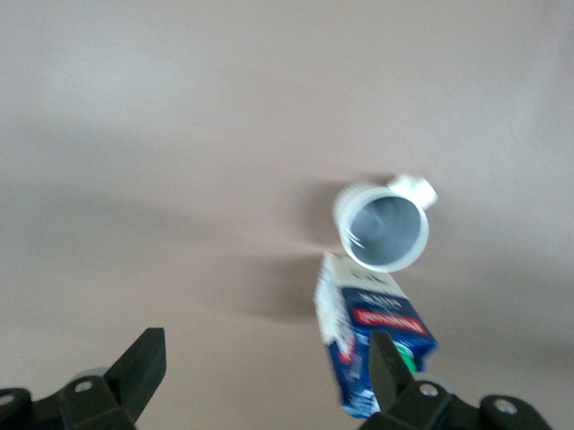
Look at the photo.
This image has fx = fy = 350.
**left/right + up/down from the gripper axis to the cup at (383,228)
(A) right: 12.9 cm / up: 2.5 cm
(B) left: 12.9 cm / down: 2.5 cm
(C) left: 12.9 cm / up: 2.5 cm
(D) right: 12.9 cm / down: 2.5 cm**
(A)

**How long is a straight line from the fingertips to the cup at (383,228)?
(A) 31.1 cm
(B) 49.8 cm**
(A)

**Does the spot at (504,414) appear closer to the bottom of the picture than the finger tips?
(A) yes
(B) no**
(A)

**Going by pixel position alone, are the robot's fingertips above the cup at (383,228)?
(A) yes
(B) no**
(B)

